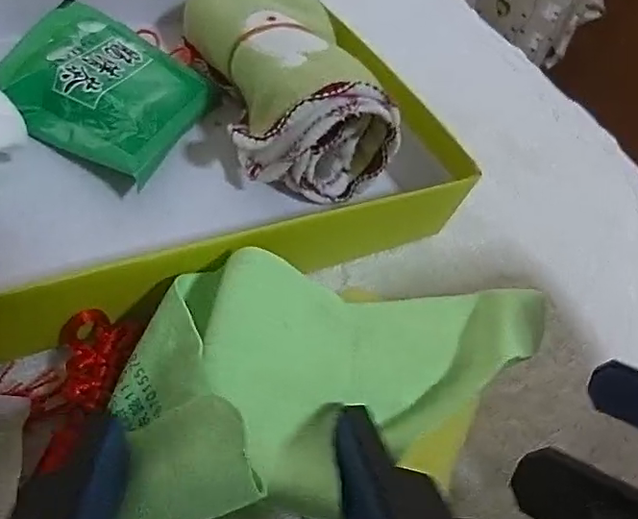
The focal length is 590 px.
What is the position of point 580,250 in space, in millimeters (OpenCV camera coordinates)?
(123, -5, 257)

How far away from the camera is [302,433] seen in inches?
4.76

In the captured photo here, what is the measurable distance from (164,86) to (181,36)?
0.062m

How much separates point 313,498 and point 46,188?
0.124 metres

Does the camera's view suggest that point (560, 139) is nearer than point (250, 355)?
No

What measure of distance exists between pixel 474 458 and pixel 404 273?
0.067 m

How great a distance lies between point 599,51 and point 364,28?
2.657 ft

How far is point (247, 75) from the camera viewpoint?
0.197 m

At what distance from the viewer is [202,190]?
0.638 ft

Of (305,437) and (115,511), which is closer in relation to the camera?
(115,511)

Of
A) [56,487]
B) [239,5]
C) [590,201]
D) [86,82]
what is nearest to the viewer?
[56,487]

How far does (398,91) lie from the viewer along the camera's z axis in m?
0.222

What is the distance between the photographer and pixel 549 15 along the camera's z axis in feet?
2.775

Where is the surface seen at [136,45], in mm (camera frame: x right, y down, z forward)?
(-67, -81, 205)

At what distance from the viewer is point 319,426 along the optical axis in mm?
124

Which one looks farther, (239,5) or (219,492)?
(239,5)

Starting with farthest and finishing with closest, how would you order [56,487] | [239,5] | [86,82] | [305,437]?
[239,5] > [86,82] > [305,437] > [56,487]

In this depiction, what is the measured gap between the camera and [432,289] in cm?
20.1

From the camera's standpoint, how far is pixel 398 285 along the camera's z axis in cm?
19.7

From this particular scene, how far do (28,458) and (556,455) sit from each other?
12.4cm

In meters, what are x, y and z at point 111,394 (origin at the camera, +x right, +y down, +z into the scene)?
(-0.046, 0.031, 0.126)

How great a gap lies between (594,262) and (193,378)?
20.8 centimetres

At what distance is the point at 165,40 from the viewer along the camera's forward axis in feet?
0.788
